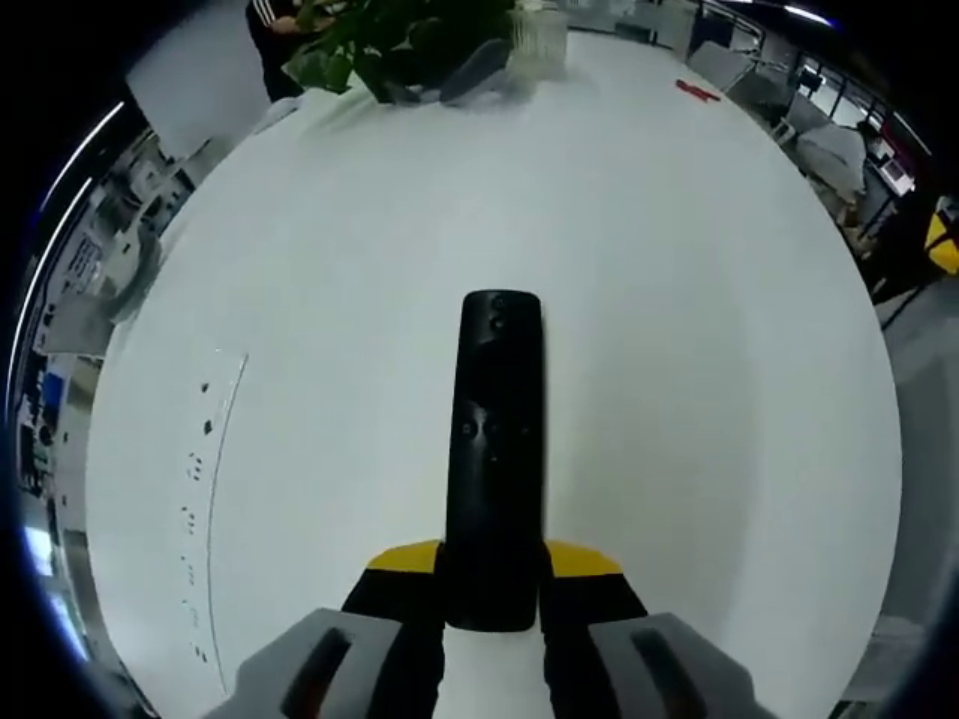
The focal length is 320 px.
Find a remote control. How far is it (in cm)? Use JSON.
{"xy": [496, 450], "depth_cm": 11.9}
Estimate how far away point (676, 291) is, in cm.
16.4
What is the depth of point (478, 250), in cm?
18.2
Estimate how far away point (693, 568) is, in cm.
11.6
